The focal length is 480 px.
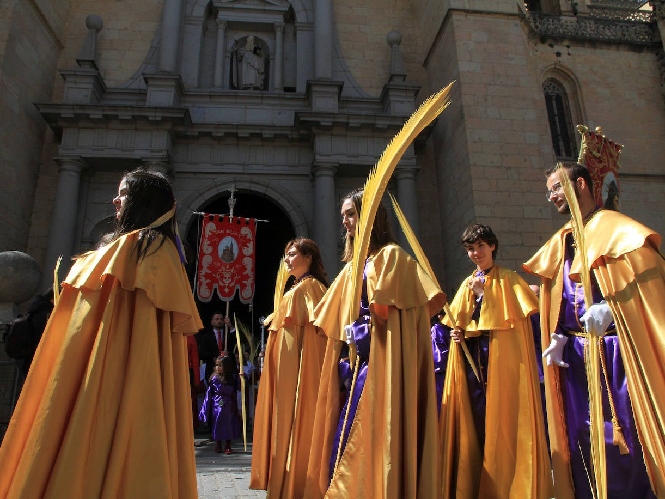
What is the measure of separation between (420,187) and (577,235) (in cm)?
1032

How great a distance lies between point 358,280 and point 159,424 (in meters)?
1.18

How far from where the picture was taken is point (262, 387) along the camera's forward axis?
4.00 m

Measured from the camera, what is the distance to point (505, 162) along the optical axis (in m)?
10.6

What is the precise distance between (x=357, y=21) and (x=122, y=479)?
48.1ft

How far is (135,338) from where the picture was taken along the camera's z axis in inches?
82.8

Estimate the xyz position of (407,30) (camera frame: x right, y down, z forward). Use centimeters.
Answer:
(227, -662, 1441)

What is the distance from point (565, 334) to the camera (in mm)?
2761

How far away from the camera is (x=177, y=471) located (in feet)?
6.92

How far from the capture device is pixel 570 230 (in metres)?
2.86

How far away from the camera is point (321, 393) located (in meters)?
3.12

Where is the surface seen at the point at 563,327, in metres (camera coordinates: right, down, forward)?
(1.35, 0.45, 2.78)

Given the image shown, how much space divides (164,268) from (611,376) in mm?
2314

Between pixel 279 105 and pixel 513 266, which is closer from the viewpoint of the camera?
pixel 513 266

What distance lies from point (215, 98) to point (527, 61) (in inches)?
312

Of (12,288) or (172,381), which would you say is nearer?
(172,381)

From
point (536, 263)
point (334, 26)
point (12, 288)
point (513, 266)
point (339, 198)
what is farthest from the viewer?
point (334, 26)

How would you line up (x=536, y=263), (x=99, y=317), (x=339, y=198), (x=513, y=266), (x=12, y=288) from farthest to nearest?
(x=339, y=198), (x=513, y=266), (x=12, y=288), (x=536, y=263), (x=99, y=317)

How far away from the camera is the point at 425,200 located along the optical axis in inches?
488

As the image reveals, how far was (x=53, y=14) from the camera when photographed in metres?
12.5

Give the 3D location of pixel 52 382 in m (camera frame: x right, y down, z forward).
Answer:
(-1.12, 0.53, 1.93)

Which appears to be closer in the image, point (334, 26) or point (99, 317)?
point (99, 317)

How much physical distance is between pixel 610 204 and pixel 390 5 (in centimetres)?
990
